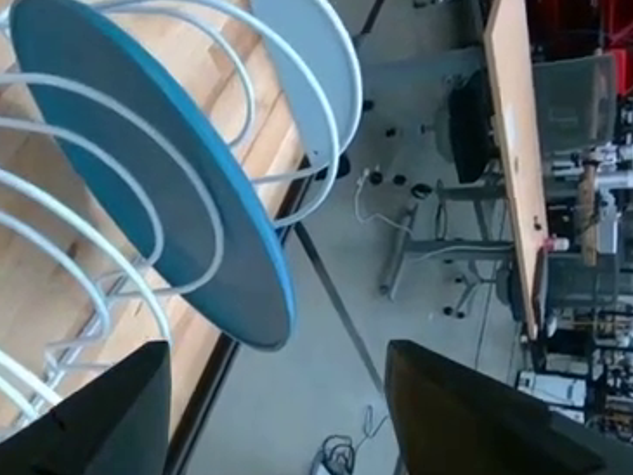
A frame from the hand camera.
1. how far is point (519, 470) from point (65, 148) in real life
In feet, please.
1.4
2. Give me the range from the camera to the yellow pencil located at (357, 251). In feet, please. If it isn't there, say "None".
None
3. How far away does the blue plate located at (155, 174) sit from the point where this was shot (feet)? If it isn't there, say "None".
1.0
